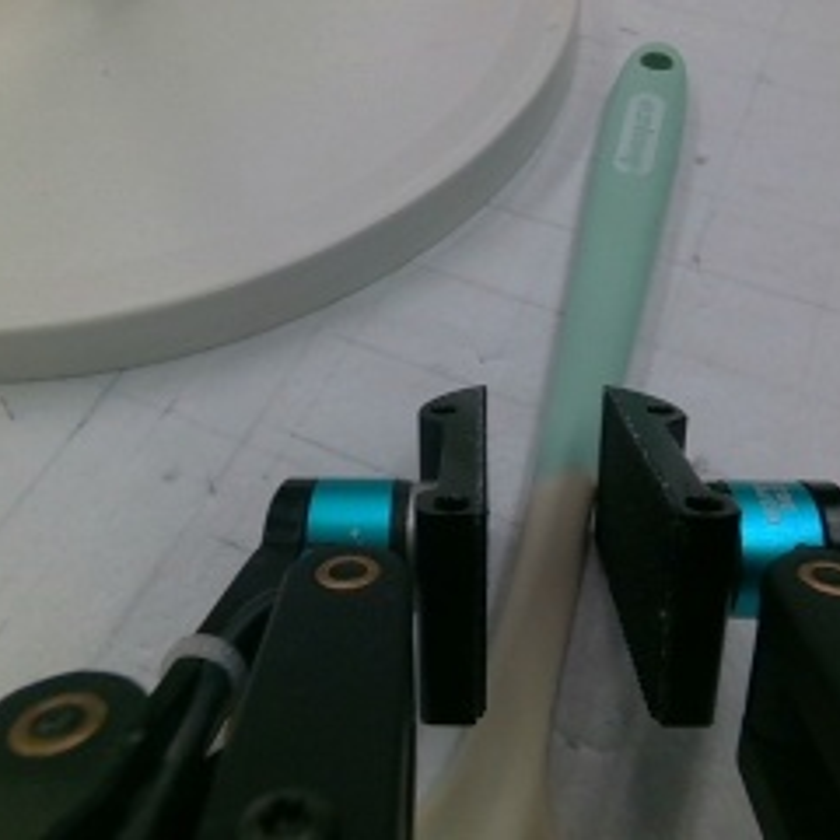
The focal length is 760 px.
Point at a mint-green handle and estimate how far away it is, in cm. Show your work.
Location: (635, 159)
Edge pixels: (576, 255), (648, 269)
Size in the image = sqrt((648 - 576)^2 + (269 - 255)^2) = 73 px
True size: about 1.3 cm
Depth = focal length * true size / size in the image = 760 * 1.3 / 73 = 13.5 cm
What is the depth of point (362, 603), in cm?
6.3
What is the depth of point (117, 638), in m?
0.103
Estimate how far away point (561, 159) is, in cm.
15.3
